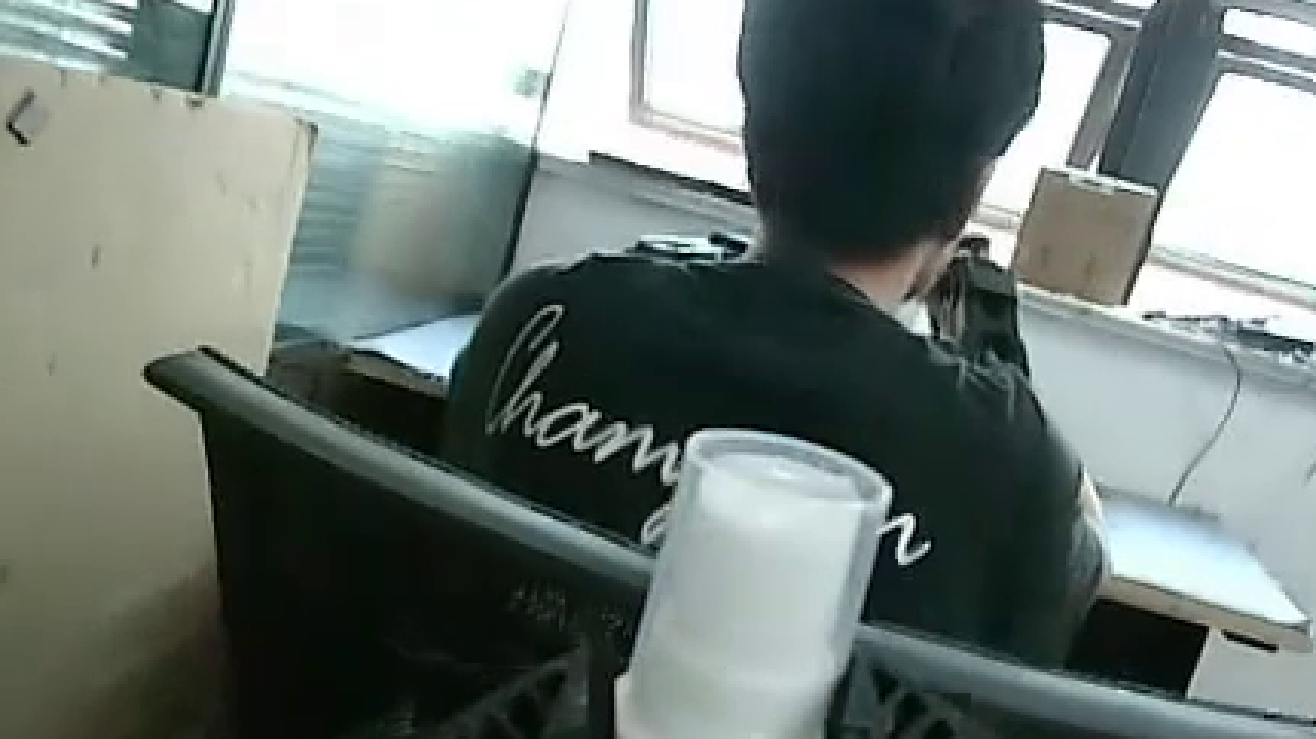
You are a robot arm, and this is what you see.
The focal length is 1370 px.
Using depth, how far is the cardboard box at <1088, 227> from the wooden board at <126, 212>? 1.28m
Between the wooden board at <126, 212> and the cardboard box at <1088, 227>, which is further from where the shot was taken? the cardboard box
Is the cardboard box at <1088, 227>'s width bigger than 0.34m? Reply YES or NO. NO
